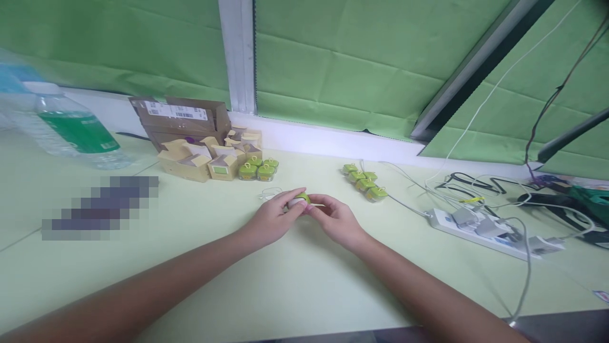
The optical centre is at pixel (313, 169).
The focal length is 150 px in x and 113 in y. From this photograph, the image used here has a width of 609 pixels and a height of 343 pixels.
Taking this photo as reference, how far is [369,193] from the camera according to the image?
0.44 meters

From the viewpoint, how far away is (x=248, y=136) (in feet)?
1.55

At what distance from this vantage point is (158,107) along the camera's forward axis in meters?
0.37

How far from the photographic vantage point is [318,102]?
0.60m

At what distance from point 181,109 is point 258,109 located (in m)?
0.28

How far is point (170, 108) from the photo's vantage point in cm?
37.2

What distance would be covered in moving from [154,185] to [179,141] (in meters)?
0.16

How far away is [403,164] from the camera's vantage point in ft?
2.44

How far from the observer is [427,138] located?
759 mm

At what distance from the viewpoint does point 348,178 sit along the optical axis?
516mm

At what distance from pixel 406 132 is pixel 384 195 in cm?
50.7

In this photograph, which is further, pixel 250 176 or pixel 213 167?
pixel 250 176

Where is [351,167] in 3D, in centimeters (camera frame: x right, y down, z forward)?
(13.4, -1.0, 53.8)

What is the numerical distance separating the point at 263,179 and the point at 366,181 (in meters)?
0.31

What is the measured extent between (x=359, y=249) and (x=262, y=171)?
12.94 inches

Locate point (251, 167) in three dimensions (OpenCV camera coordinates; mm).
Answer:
(-174, -8, 428)

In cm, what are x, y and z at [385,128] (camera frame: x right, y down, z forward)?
(34.2, -26.4, 72.4)

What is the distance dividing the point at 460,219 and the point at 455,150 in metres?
0.54

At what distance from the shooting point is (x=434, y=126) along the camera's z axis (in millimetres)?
696
